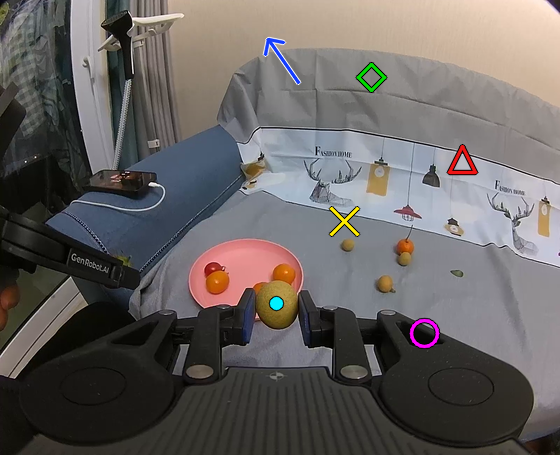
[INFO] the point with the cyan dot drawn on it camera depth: 0.126 metres
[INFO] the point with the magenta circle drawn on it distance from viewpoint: 0.073 metres
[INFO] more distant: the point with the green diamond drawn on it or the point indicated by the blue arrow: the point indicated by the blue arrow
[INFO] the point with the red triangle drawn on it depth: 0.624 metres
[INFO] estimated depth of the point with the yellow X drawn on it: 0.626 metres
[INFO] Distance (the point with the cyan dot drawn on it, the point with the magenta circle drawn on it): 0.072 metres
